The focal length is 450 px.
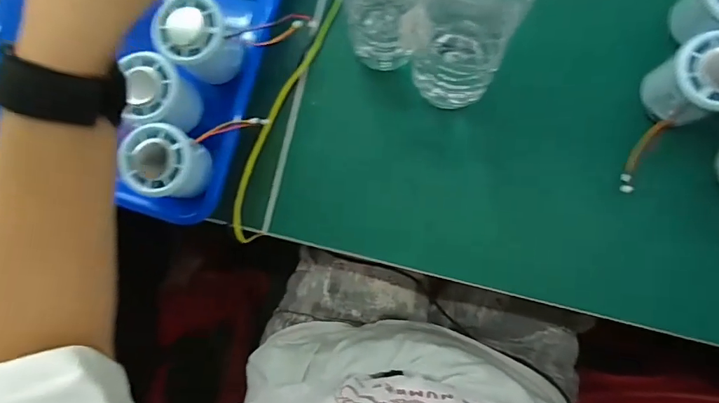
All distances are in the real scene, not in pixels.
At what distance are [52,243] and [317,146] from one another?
22.5 centimetres

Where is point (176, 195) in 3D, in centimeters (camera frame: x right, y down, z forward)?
(-14.7, -0.5, 36.0)

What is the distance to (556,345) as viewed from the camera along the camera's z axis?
529 mm

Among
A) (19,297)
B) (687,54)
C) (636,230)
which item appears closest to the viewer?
(19,297)

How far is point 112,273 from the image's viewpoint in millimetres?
291

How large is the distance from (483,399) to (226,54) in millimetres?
397

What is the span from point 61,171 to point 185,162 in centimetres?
11.3

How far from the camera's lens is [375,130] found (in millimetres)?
432

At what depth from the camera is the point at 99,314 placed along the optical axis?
0.28 meters

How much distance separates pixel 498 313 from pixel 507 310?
0.45 inches

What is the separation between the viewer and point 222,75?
0.41m

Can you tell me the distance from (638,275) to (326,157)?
322mm

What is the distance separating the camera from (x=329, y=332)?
0.53m

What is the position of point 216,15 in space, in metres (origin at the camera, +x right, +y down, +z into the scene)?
(-0.111, -0.145, 0.354)

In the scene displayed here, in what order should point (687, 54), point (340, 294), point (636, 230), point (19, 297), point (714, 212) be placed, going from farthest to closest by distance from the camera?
point (340, 294)
point (636, 230)
point (714, 212)
point (687, 54)
point (19, 297)

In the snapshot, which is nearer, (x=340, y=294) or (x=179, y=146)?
(x=179, y=146)

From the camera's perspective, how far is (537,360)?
0.52m

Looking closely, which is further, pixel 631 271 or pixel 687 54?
pixel 631 271

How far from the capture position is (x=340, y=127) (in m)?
0.42

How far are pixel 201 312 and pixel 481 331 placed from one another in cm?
52.0

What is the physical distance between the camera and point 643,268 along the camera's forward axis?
0.43 m

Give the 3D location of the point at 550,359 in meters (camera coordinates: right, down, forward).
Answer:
(0.226, 0.187, 0.521)
